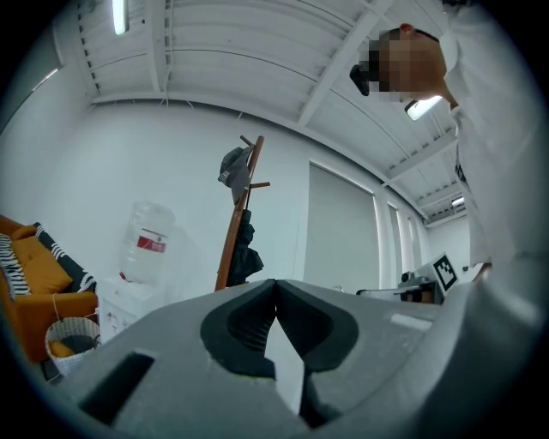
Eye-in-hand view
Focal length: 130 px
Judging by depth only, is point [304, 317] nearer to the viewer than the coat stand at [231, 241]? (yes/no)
yes
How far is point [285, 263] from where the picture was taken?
I'd say 100.5 centimeters.
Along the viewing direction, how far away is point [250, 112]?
Its depth is about 130.5 centimeters.
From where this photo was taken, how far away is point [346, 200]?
178.0 centimeters.
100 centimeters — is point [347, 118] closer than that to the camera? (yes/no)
no
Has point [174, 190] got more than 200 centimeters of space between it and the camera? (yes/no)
no
